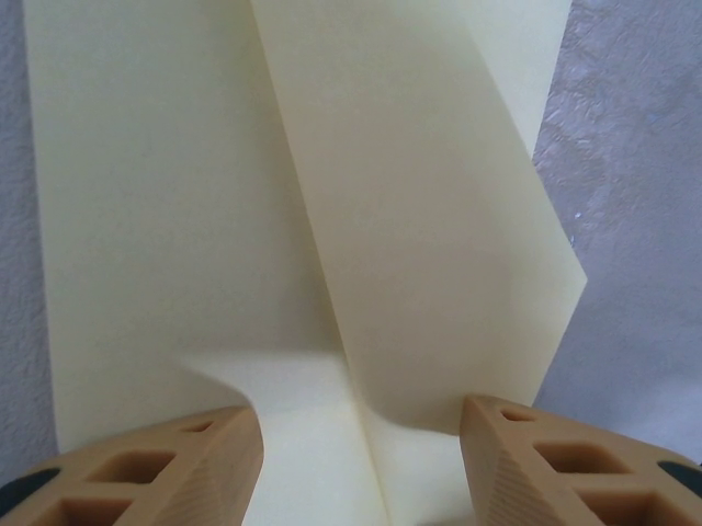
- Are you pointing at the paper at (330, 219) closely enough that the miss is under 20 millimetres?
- No
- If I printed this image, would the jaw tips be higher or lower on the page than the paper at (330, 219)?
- Lower
